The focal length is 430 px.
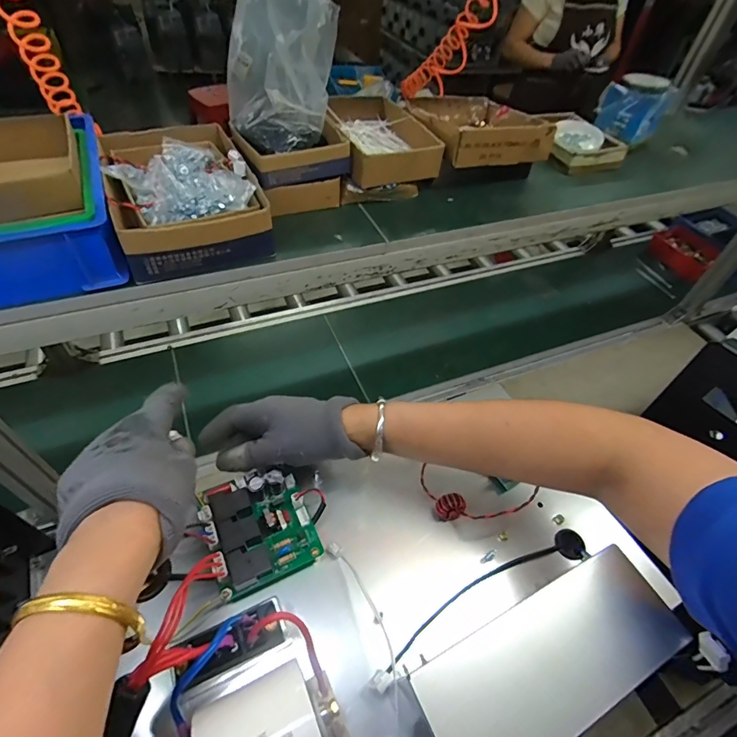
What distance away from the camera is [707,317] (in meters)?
1.299

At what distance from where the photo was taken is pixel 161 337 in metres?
1.008

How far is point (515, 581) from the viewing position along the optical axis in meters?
0.482

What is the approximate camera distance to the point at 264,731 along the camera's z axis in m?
0.258

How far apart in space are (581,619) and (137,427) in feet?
1.108

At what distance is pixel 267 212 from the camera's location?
51.3cm

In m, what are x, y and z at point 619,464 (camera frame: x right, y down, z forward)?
(0.190, 0.073, 0.325)

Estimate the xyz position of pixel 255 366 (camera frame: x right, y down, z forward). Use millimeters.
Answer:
(-272, -5, 1030)

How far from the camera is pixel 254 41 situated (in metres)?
0.594

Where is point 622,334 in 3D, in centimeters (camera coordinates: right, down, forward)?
(69.1, -9.2, 116.6)

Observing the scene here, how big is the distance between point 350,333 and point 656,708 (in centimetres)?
89.3

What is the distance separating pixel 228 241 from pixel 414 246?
0.262 meters

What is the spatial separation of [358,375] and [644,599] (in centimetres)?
72.4

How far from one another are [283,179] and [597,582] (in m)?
0.570

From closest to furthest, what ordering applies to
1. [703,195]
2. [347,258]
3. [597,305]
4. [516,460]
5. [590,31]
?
[516,460] → [347,258] → [703,195] → [597,305] → [590,31]

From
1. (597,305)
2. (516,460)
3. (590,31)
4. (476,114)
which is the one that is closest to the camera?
(516,460)

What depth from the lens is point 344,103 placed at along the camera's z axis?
0.716 m

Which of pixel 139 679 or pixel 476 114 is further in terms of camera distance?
pixel 476 114

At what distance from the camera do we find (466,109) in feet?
2.598

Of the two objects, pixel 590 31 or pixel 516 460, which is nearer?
pixel 516 460

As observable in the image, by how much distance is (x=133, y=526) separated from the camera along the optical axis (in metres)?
0.250

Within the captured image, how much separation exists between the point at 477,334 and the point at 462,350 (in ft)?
0.223

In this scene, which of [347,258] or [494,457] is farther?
[347,258]
